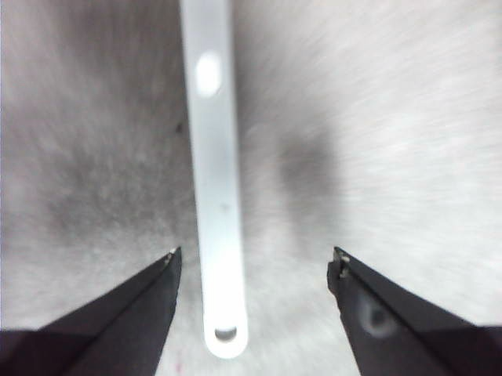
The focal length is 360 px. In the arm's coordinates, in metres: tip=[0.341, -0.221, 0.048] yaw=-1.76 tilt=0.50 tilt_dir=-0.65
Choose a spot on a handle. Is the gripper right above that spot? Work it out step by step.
Handle: at (216, 197)
Where the gripper would land: (243, 253)
Error right in the image ≈ -0.013 m
Error up in the image ≈ 0.025 m
Image right, in the arm's axes = (cos(yaw), sin(yaw)) = (cos(-1.76), sin(-1.76)) = (-0.188, -0.982)
Image up, in the arm's axes = (-sin(yaw), cos(yaw)) = (0.982, -0.188)
Move = error right · image right + error up · image up = -0.013 · (-0.188, -0.982) + 0.025 · (0.982, -0.188) = (0.027, 0.008) m
Target = tip + move = (0.341, -0.221) + (0.027, 0.008) = (0.368, -0.213) m
Distance to move = √(0.027² + 0.008²) = 0.028 m
Lined up (within 0.02 m)? 0.028 ≥ 0.02, so no
